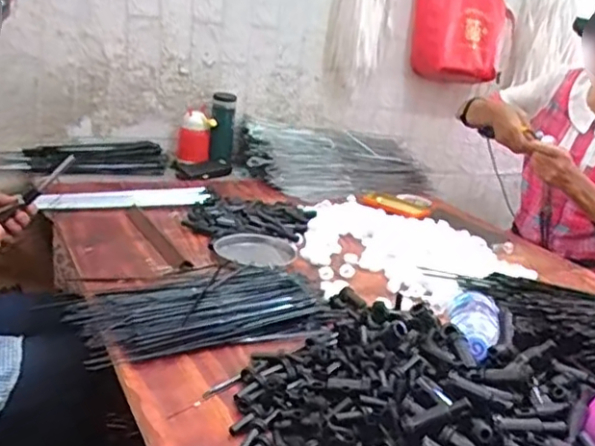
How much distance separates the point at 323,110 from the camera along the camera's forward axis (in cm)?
160.2

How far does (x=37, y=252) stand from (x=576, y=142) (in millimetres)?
1216

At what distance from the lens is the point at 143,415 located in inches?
23.66

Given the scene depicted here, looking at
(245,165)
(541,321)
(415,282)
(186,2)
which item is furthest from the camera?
(245,165)

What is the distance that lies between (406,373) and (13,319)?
2.034 feet

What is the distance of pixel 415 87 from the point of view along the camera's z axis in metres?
1.718

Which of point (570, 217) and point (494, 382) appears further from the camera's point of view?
point (570, 217)

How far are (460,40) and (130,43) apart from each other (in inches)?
32.69

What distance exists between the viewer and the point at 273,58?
1534mm

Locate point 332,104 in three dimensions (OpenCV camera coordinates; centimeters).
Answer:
(9.3, -31.5, 160.8)

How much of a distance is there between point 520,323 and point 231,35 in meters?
0.993

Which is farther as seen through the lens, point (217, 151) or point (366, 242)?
point (217, 151)

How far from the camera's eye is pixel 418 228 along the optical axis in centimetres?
118.3

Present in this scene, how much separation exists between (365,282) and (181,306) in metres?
0.314

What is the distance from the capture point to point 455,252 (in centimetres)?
108.6

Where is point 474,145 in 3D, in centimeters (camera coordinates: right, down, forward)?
(55.5, -24.4, 191.0)

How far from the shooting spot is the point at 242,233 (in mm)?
1065

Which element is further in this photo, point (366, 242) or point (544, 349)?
point (366, 242)

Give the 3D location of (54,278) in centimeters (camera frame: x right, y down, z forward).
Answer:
(-53.6, 12.2, 134.0)

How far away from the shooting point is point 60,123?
136.6cm

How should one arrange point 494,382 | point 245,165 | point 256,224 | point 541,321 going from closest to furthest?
point 494,382
point 541,321
point 256,224
point 245,165

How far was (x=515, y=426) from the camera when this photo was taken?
55.9 cm

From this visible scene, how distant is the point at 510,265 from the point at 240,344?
559mm
